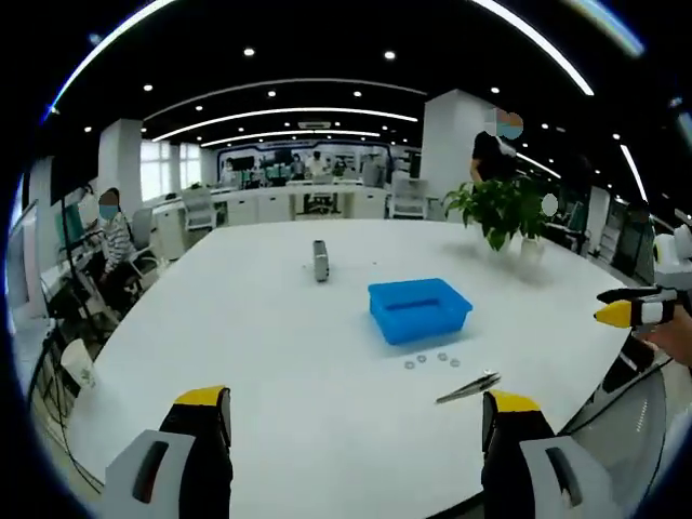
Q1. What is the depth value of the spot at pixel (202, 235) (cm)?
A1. Roughly 232.3 cm.

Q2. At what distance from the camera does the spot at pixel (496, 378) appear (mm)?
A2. Roughly 288 mm.

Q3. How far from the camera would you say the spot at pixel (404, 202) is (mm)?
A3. Roughly 2873 mm.

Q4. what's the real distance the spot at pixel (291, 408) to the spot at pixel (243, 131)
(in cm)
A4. Roughly 657.2 cm.

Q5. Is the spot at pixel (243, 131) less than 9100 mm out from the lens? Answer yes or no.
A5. Yes.

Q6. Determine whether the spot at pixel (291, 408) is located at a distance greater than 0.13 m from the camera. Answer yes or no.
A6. Yes.

